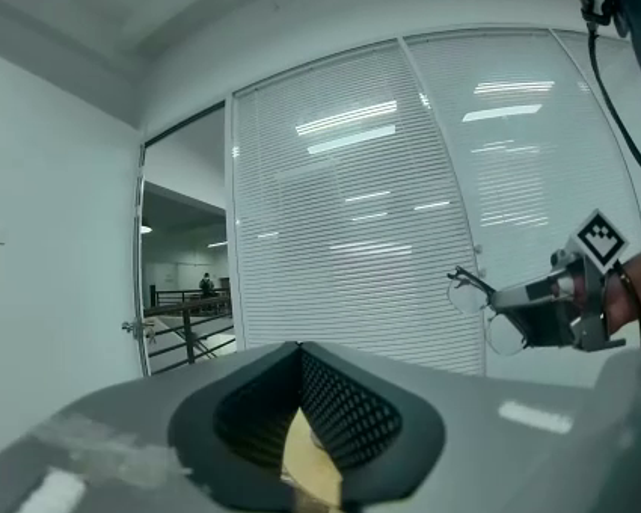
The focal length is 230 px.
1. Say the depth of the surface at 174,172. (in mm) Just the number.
1914
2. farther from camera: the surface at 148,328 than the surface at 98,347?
Nope
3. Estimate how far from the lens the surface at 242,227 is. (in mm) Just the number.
1116
